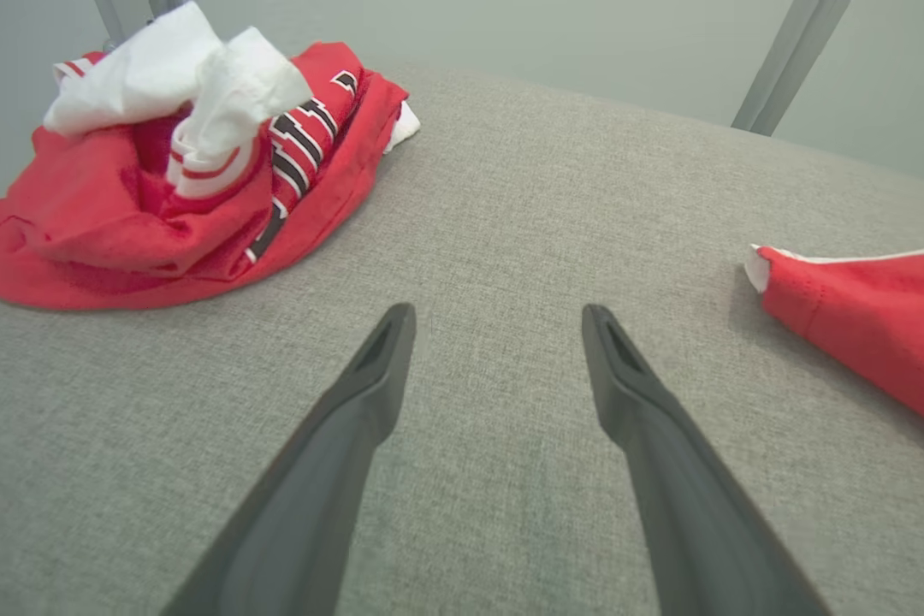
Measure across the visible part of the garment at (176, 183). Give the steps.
Actual size ≈ 11.4 cm
Endpoints: (59, 95), (286, 266)
Size in the image = √((286 − 59)² + (266 − 95)²) = 284 px
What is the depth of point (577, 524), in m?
0.127
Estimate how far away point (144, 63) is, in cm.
14.6
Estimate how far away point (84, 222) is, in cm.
13.0
